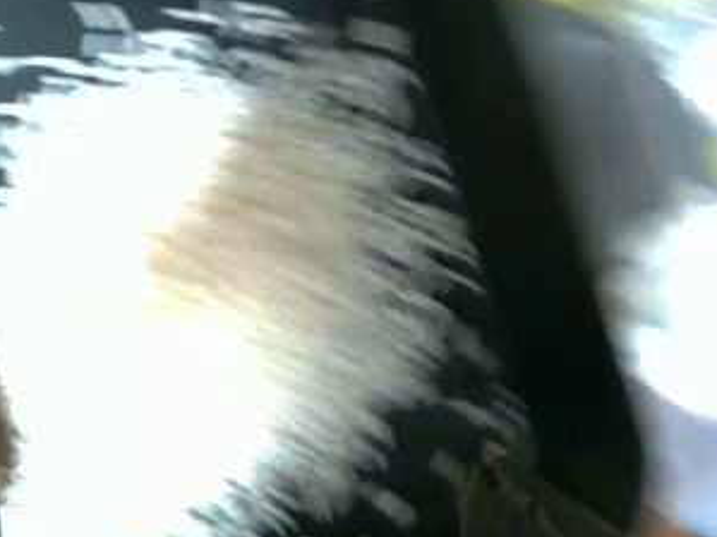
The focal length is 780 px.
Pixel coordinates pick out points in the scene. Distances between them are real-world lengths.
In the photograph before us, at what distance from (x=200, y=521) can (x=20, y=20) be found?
0.134 metres

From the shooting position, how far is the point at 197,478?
0.202 meters

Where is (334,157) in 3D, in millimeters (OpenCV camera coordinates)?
(-7, -30, 209)

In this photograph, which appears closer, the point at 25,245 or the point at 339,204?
the point at 25,245

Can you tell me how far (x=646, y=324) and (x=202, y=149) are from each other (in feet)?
0.410

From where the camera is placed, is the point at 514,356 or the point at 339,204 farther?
the point at 514,356

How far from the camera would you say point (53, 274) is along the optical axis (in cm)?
17.9

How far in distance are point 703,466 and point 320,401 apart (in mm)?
106

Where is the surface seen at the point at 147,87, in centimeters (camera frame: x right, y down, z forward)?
(-5.2, -4.4, 18.4)

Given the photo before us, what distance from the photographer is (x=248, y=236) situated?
0.656ft

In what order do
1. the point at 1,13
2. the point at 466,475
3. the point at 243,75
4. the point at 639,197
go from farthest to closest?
the point at 466,475 → the point at 639,197 → the point at 243,75 → the point at 1,13

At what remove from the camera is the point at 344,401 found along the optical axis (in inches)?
8.62

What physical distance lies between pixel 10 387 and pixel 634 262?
16.2 centimetres

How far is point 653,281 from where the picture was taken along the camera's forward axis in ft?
0.724

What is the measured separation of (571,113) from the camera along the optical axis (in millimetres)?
204

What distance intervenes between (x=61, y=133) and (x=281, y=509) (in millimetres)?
115

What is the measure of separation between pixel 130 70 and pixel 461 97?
88mm

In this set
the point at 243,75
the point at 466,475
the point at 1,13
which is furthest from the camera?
the point at 466,475

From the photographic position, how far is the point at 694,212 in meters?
0.224

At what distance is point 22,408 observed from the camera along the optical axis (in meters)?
0.179

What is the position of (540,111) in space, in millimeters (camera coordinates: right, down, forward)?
(44, -39, 199)

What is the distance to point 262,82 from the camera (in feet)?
0.647

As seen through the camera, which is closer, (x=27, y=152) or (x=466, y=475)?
(x=27, y=152)
